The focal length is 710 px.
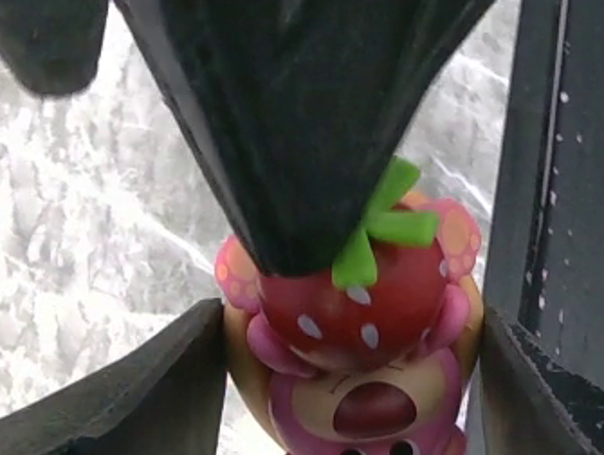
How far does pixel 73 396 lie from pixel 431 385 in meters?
0.058

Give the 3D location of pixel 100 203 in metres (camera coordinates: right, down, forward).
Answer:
(-0.085, -0.010, 0.311)

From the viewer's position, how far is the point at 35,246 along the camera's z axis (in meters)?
0.315

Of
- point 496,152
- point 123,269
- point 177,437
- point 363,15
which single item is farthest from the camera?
point 123,269

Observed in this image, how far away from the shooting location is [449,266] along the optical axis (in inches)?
4.75

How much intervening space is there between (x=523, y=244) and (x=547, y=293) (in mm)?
22

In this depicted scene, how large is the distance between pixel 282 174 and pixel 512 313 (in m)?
0.218

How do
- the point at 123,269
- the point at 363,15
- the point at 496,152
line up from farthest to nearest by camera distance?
the point at 123,269, the point at 496,152, the point at 363,15

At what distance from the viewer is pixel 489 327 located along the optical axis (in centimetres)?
12.7

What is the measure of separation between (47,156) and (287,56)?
0.884 ft

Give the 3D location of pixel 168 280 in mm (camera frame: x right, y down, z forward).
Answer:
(-55, 22, 302)

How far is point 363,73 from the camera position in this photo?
0.079 metres

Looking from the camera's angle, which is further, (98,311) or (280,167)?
(98,311)

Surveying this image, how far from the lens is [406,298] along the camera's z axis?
0.368 ft

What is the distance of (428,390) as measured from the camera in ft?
0.396

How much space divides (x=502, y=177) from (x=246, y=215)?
0.217 metres

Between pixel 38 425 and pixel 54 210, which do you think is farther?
pixel 54 210

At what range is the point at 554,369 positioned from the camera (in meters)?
0.102

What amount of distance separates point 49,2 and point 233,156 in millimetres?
73

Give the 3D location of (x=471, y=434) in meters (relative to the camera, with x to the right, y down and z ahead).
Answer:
(0.068, 0.082, 0.274)

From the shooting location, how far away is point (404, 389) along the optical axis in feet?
0.393

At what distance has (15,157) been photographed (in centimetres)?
32.0

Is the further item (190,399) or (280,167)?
(190,399)
